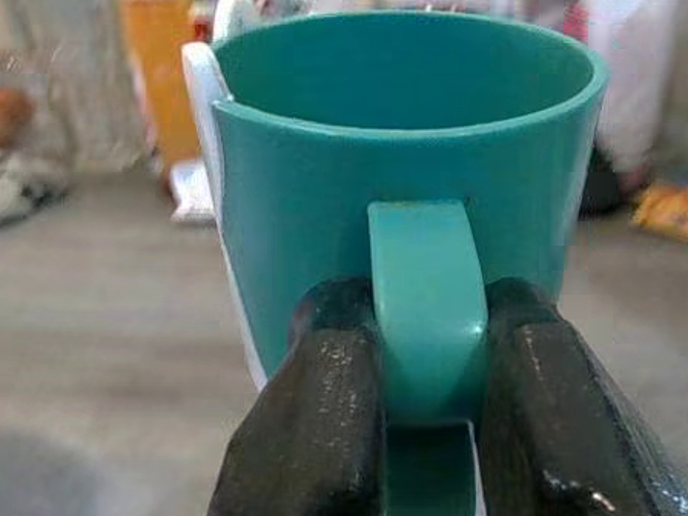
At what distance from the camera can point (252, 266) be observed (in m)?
0.126

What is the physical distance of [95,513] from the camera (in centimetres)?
23.1

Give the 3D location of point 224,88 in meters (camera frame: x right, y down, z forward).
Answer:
(-0.021, -0.030, 0.113)

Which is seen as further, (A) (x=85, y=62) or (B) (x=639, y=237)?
(A) (x=85, y=62)

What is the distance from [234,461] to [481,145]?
0.057 m

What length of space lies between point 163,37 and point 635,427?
49.7cm

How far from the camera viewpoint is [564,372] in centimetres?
6.6

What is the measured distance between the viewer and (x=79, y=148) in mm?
628

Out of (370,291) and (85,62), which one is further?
(85,62)

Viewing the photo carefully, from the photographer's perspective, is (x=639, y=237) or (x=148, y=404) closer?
(x=148, y=404)

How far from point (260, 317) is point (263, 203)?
0.034 metres

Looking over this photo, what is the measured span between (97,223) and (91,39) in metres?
0.200

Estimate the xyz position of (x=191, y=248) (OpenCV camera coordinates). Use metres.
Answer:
(-0.105, -0.007, 0.446)

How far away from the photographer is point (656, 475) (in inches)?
2.25

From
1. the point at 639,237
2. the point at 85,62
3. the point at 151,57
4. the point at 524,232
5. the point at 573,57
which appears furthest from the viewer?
the point at 85,62

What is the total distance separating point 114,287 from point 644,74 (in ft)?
1.280

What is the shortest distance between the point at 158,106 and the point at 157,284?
0.577ft

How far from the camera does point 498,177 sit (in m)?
0.097

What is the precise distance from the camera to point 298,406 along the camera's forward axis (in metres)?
0.065

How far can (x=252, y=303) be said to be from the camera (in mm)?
136

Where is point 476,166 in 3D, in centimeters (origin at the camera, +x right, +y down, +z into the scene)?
(2.0, -1.4, 9.4)

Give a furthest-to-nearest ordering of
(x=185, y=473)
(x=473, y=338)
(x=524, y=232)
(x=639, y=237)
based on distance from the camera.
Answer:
(x=639, y=237)
(x=185, y=473)
(x=524, y=232)
(x=473, y=338)

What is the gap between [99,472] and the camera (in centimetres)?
25.1
